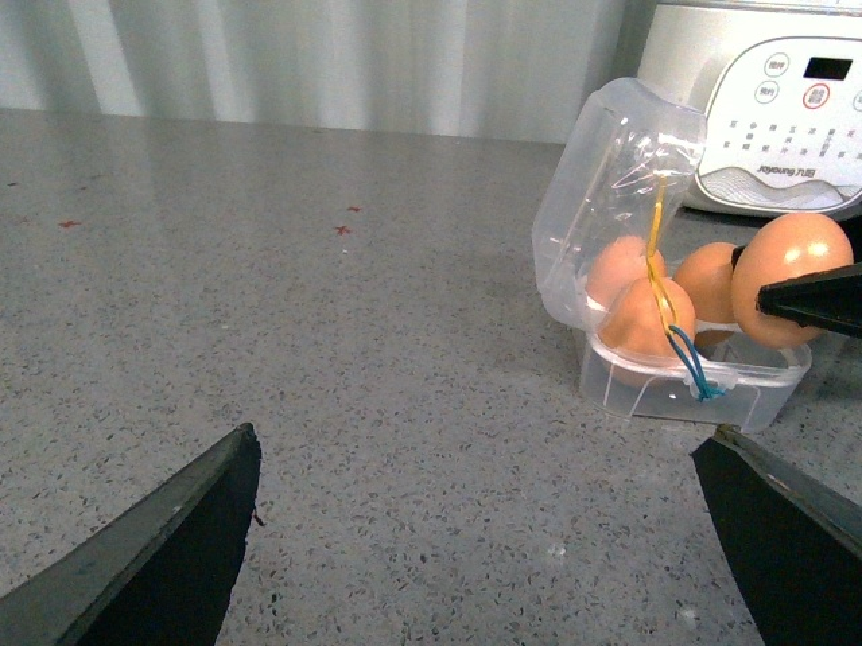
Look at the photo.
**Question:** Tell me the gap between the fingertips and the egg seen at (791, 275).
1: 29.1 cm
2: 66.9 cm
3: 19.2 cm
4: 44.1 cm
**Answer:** 3

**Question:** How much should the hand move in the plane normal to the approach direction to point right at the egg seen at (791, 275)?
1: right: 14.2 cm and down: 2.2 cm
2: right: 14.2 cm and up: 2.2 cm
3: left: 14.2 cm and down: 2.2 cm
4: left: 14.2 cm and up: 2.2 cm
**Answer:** 1

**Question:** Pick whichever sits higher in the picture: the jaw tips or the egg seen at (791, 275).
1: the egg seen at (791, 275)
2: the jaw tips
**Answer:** 1

